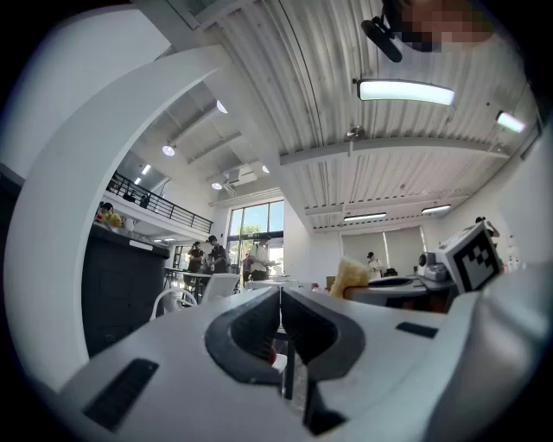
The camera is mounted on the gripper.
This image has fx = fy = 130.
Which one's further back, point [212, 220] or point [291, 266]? Point [212, 220]
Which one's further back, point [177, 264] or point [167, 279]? Point [177, 264]
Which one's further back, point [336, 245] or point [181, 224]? Point [181, 224]
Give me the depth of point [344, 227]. About 4.56 m
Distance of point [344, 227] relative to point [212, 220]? About 6.70 m
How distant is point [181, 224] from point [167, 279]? About 2.67 m
